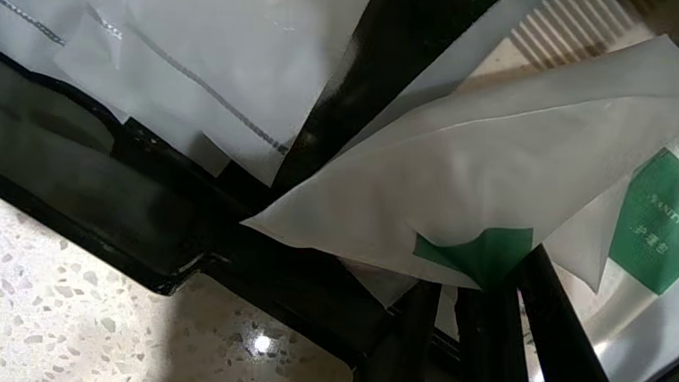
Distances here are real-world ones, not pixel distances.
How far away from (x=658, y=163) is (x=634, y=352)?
5.4 cm

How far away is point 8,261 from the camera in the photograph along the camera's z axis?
0.186 m

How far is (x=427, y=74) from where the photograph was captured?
0.134 m

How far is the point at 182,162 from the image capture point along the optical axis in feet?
0.481

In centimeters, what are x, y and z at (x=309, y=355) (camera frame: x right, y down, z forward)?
(-0.9, 5.2, 18.3)

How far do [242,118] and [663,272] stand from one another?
10.6cm

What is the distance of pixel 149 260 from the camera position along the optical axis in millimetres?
115

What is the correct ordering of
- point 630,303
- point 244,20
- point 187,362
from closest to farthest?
point 244,20
point 630,303
point 187,362

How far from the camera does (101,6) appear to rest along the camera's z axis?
132mm

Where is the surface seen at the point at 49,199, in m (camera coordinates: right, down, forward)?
(-0.051, 0.002, 0.114)

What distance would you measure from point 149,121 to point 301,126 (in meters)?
0.042

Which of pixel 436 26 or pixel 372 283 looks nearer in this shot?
pixel 436 26

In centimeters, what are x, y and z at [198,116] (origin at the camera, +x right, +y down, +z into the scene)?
(-2.8, -1.5, 12.7)

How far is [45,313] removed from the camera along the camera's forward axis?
19.0cm

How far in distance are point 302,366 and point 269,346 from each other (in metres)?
0.012

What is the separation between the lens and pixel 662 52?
0.114 metres

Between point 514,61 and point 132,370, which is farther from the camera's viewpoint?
point 132,370

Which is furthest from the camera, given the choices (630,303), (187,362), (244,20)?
(187,362)

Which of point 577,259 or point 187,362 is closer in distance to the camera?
point 577,259

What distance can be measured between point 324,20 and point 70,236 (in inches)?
2.39

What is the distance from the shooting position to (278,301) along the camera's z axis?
130 millimetres

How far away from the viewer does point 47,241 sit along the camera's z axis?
7.16 inches

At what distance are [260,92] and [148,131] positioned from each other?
0.041m
